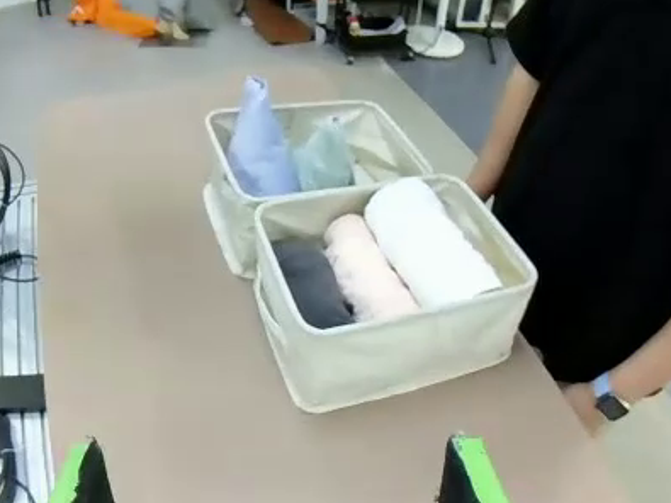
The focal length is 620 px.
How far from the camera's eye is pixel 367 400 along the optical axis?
68.9 cm

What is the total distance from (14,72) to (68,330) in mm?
2972

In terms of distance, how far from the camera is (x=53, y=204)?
90.4 cm

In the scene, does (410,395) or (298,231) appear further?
(298,231)

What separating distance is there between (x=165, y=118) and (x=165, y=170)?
17.1 centimetres

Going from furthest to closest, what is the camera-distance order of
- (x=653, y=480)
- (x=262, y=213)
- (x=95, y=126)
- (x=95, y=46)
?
(x=95, y=46), (x=653, y=480), (x=95, y=126), (x=262, y=213)

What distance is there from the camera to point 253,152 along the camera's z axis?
32.68 inches

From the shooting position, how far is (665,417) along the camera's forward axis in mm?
1757

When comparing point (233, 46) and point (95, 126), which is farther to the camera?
point (233, 46)

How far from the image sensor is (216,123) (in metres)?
0.873

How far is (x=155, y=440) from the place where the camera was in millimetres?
630

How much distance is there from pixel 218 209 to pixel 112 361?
0.279 meters

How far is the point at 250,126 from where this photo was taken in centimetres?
83.0

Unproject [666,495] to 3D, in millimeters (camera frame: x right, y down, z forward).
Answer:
(997, 704, 1549)

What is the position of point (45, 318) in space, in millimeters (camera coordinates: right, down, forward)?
(-375, 86, 736)

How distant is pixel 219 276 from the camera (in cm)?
81.9

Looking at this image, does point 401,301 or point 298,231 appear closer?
point 401,301

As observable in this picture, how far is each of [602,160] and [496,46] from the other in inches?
130.85

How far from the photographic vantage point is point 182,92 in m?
1.182

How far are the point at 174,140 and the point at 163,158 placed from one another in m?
0.057

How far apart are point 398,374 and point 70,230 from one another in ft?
1.737

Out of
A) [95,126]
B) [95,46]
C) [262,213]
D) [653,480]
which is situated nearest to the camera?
[262,213]

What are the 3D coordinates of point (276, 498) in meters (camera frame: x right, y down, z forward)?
(-0.058, 0.253, 0.597)
